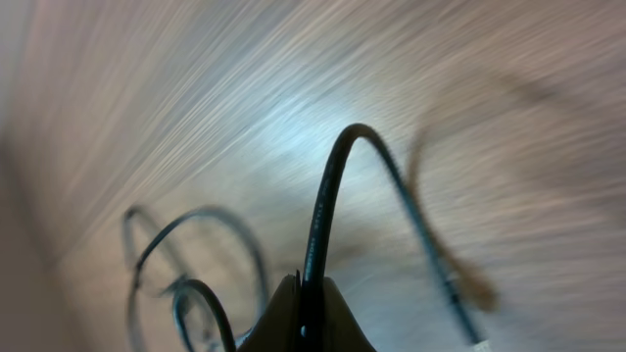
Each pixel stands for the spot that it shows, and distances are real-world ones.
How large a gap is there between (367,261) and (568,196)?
0.106 metres

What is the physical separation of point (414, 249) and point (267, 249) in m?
0.114

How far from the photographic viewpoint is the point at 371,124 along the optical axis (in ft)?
0.563

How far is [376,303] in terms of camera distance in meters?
0.199

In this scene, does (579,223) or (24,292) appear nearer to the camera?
(579,223)

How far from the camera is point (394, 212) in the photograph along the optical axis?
6.97 inches

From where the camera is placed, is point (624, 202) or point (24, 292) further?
point (24, 292)

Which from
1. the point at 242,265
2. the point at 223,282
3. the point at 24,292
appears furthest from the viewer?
the point at 24,292

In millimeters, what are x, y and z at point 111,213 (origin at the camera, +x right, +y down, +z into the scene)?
(-253, 47, 393)

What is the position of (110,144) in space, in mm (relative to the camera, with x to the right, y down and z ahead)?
(-226, -35, 349)

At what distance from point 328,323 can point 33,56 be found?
1.770 ft

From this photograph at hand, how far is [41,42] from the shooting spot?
1.260 ft

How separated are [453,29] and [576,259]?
11.2 centimetres

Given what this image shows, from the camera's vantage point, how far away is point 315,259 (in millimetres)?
90

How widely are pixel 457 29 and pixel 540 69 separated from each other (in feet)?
0.121

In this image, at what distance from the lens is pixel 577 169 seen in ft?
0.418

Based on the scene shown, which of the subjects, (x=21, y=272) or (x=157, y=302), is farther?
(x=21, y=272)

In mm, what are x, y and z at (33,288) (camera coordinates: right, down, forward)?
(-574, 232, 640)

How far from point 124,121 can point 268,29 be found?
208 millimetres

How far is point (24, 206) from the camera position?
2.053 feet

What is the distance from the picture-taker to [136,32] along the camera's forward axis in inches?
10.63

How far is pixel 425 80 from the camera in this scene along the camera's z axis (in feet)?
0.496

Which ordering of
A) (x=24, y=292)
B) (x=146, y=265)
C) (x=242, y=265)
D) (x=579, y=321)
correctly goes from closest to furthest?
(x=579, y=321) < (x=242, y=265) < (x=146, y=265) < (x=24, y=292)
